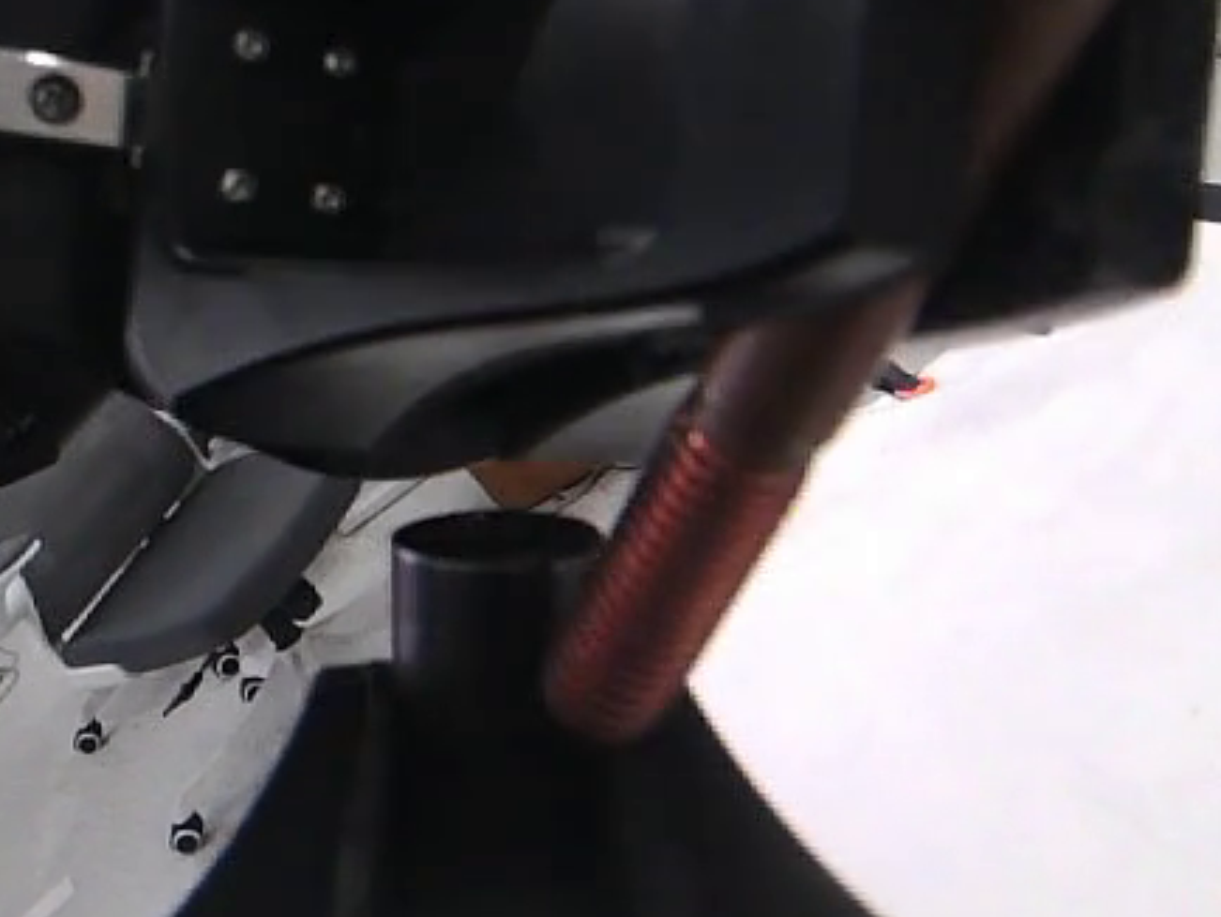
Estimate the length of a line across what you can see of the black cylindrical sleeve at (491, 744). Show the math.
Real span ≈ 1.4 cm
Endpoints: (394, 746), (577, 744)
Apparent span = √((577 - 394)² + (746 - 744)²) = 183 px
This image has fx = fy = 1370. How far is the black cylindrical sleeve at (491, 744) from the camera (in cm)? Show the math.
Depth = focal length · real span / apparent span = 1370 · 1.4 / 183 = 10.5 cm
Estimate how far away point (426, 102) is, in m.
0.112
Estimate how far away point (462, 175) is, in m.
0.110
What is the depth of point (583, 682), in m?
0.095
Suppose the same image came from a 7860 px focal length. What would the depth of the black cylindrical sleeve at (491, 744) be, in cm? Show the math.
Depth = focal length · real span / apparent span = 7860 · 1.4 / 183 = 60.1 cm
